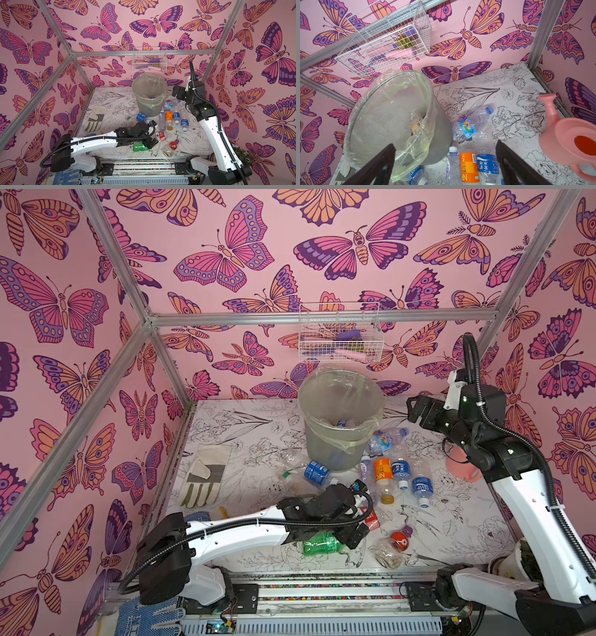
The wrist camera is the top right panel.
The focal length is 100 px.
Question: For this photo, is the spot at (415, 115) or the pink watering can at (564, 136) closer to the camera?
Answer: pink watering can at (564, 136)

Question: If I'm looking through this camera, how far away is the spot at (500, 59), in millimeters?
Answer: 548

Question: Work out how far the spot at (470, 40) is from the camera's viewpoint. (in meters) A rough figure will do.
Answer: 0.47

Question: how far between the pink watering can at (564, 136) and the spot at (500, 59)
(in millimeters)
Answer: 387

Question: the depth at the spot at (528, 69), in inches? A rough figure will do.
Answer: 22

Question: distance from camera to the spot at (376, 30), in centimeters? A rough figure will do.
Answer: 39

